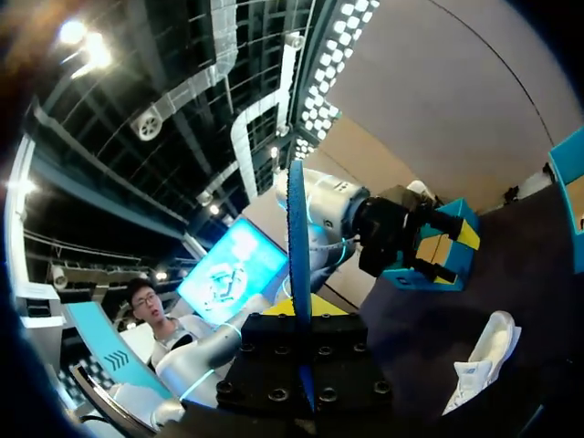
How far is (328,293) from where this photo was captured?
1960mm

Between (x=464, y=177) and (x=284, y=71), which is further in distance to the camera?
(x=284, y=71)

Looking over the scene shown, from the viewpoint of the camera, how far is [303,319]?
3.19 inches

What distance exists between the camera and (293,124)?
7037 mm

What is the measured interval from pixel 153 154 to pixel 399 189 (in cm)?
583.3

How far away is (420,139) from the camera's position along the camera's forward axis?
4.032 feet

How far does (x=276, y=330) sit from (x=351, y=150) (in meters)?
2.511

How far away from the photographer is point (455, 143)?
3.400 feet

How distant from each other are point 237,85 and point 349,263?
226.78 inches

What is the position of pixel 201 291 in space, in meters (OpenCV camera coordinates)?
(-0.998, 0.646, 1.577)

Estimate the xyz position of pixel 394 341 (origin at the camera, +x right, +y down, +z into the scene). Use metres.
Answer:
(0.319, 0.418, 0.539)

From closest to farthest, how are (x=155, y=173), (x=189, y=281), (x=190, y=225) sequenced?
(x=189, y=281) < (x=155, y=173) < (x=190, y=225)

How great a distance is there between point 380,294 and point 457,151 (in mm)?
1249

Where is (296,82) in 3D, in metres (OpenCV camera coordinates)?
(-0.316, -5.022, 5.459)

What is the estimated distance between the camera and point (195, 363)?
0.280 metres

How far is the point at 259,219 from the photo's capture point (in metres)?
2.028

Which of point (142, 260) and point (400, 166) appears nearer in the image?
point (400, 166)

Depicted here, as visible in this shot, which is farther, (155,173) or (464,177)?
(155,173)

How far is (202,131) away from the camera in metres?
4.768

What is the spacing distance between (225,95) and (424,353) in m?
6.484

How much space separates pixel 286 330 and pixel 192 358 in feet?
1.319

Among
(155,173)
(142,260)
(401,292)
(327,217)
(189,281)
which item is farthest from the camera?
(142,260)

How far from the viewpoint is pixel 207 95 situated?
13.205 ft
